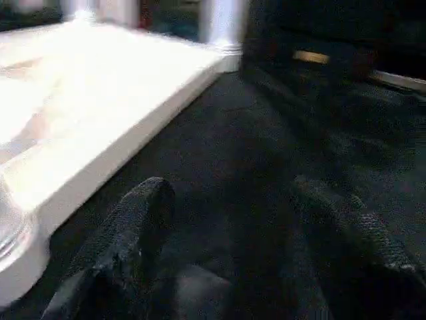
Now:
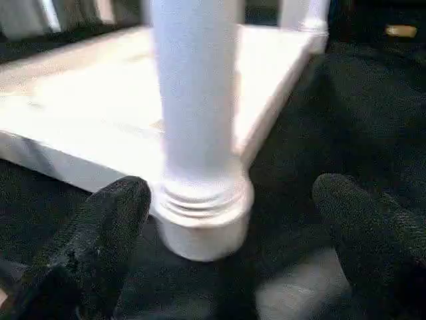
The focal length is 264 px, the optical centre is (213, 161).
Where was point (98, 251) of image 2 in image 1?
on the gripper
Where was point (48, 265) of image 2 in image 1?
on the gripper
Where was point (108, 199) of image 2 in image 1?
on the gripper
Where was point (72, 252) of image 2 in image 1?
on the gripper
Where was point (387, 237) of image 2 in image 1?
on the gripper
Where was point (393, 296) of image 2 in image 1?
on the gripper
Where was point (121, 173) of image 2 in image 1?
out of view
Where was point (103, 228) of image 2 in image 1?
on the gripper
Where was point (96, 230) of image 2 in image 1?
on the gripper
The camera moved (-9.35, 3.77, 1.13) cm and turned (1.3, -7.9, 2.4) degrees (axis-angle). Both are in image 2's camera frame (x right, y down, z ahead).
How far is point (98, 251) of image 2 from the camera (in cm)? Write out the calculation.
In image 1: it moves with the camera, so can't triangulate
Depth by eye ≈ 6.6 cm
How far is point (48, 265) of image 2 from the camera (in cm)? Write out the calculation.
In image 1: it moves with the camera, so can't triangulate
Depth by eye ≈ 5.6 cm
